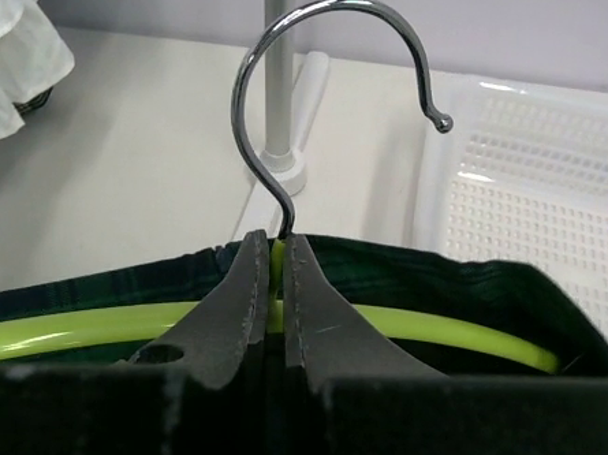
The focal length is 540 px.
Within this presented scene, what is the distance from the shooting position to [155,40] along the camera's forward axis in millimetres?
673

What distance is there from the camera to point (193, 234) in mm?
507

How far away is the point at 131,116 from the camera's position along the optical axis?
58.6 centimetres

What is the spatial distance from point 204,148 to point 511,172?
0.326m

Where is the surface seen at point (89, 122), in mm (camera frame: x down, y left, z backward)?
(-119, 238, -572)

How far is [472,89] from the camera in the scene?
1.660ft

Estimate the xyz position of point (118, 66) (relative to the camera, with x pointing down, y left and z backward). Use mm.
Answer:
(-199, 228, -636)

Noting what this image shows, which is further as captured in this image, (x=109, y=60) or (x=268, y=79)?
(x=109, y=60)

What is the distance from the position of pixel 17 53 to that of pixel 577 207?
542mm

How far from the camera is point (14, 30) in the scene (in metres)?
0.383

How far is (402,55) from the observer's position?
671 millimetres

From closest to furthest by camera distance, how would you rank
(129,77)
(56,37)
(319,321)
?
1. (319,321)
2. (56,37)
3. (129,77)

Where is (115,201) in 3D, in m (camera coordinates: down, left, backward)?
(-0.029, 0.187, -0.514)

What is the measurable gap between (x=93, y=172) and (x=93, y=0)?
0.239 m

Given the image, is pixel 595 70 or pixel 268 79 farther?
pixel 595 70

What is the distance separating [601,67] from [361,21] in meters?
0.303

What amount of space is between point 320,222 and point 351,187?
5.9cm

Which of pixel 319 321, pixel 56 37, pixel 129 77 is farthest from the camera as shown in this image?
pixel 129 77

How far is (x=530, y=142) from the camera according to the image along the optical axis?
54.1 centimetres

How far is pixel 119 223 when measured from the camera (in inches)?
19.66

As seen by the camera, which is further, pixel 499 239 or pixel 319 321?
pixel 499 239

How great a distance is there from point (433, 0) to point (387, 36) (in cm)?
6.5

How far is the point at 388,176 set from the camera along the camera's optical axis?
574 millimetres
